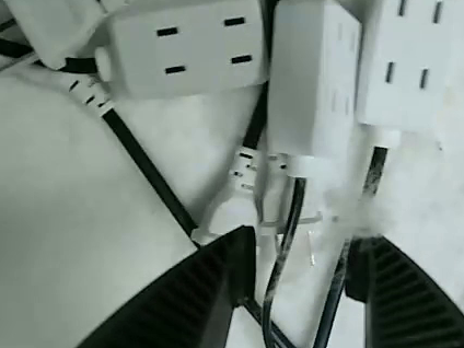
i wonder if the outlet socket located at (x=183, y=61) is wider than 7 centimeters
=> nope
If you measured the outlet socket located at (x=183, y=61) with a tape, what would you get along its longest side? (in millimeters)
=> approx. 49 millimeters
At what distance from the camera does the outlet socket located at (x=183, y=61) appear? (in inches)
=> approx. 6.3 inches
